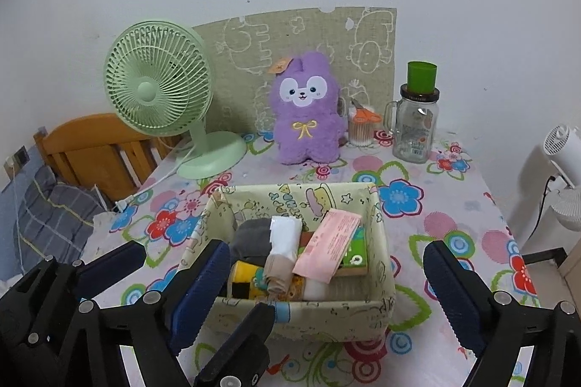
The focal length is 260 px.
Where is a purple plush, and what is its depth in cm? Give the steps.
Position in the image: (303, 96)
Opposite edges: (274, 112), (336, 105)
Span in pixels = √((336 − 274)² + (112 − 105)²) = 62 px
Physical span ≈ 12.0 cm
Depth = focal length × physical span ÷ span in pixels = 260 × 12.0 ÷ 62 = 50.3 cm
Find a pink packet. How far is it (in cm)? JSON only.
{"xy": [320, 261], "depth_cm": 24.2}
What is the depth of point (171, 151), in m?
0.60
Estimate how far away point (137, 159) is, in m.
0.66
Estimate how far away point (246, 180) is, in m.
0.47
